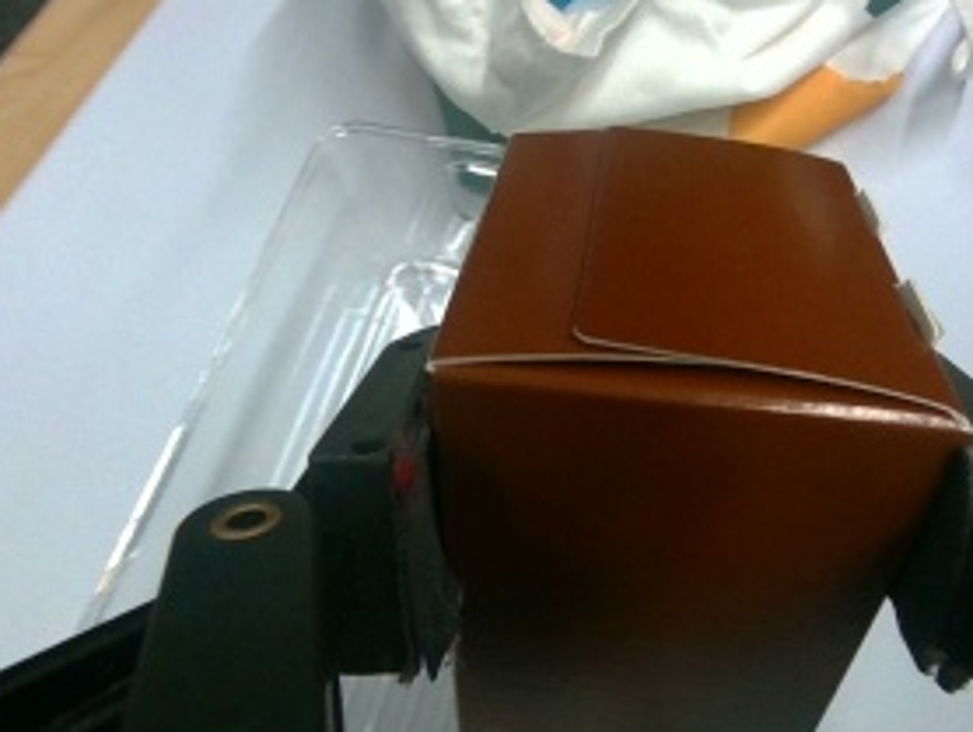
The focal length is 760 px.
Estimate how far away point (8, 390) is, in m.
0.290
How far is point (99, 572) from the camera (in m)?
0.259
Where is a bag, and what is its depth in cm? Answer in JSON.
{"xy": [757, 36], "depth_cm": 28.2}
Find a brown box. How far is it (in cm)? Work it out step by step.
Location: (701, 422)
Edge pixels: (431, 368), (952, 398)
Span in pixels = sqrt((952 - 431)**2 + (398 - 368)**2) = 522 px
Physical span ~ 5.3 cm
Depth = focal length * physical span / span in pixels = 760 * 5.3 / 522 = 7.7 cm
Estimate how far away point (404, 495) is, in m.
0.076
